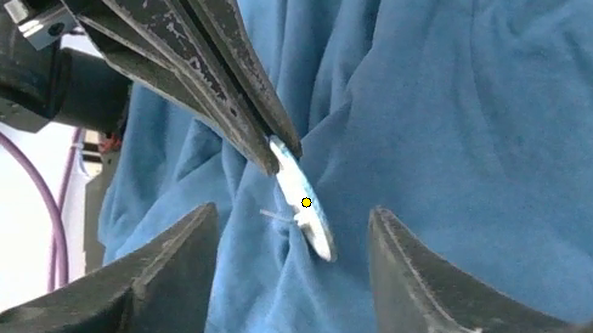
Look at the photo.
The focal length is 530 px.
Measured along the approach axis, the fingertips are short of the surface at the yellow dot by 0.008 meters.
